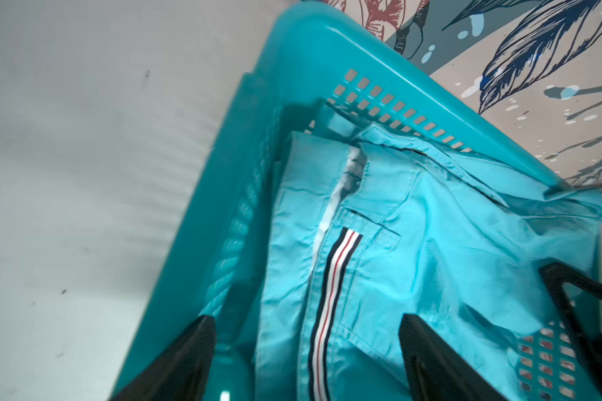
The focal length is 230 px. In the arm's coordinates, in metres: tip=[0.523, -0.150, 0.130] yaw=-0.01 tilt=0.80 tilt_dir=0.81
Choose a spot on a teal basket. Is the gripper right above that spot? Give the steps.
Teal basket: at (322, 61)
Spot straight below the gripper: (263, 292)
Gap right in the image ≈ 0.028 m
Gap up in the image ≈ 0.134 m
Image right, in the arm's axes = (cos(yaw), sin(yaw)) = (cos(-0.01), sin(-0.01)) = (1.000, -0.010)
Image up, in the arm's axes = (-sin(yaw), cos(yaw)) = (0.010, 1.000)
Move = gap right · image right + gap up · image up = 0.028 · (1.000, -0.010) + 0.134 · (0.010, 1.000) = (0.029, 0.134) m
Target = tip + move = (0.523, -0.150) + (0.029, 0.134) = (0.552, -0.016) m
Length of the move = √(0.029² + 0.134²) = 0.137 m
Lined up (within 0.02 m)? 0.137 ≥ 0.02, so no
